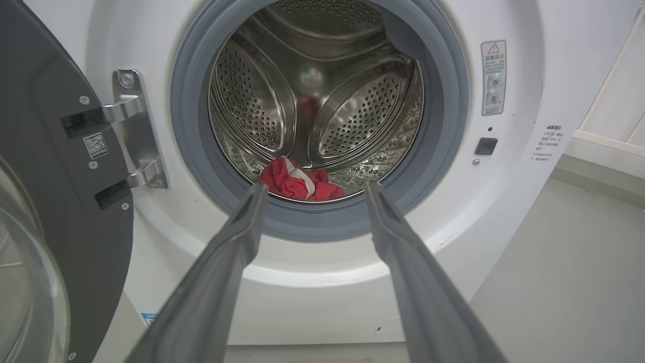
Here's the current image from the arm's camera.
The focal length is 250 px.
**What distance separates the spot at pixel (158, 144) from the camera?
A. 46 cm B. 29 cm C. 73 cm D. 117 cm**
B.

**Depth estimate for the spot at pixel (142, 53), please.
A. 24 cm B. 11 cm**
A.

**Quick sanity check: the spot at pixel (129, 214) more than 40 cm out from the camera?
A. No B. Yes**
A.

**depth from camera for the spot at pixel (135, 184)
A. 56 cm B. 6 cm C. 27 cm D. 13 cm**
C.

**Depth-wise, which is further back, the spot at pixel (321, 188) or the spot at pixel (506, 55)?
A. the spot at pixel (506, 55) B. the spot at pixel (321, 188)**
B.

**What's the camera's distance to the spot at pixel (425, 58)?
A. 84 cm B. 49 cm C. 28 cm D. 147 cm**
C.

